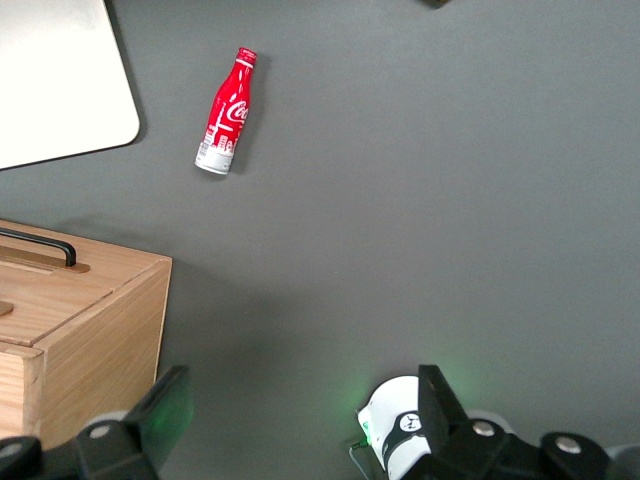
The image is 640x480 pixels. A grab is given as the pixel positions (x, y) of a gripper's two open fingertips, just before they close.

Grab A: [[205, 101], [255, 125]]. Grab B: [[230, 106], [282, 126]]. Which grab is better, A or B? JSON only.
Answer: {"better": "A", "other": "finger_hits_object"}

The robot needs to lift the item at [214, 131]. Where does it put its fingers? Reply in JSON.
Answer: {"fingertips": [[208, 104], [253, 120]]}

